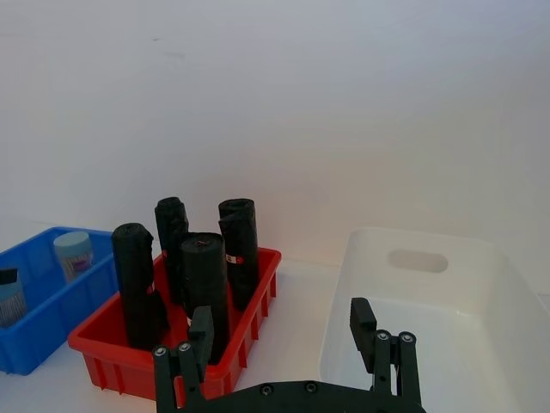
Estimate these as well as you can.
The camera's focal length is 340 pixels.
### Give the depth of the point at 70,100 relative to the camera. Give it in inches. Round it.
25

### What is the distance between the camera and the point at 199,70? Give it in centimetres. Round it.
54

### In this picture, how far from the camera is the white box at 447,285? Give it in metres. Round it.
0.47

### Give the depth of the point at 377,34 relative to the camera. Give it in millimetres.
456

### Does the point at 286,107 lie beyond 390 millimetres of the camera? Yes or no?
yes

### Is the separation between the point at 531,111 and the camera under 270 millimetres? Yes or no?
no

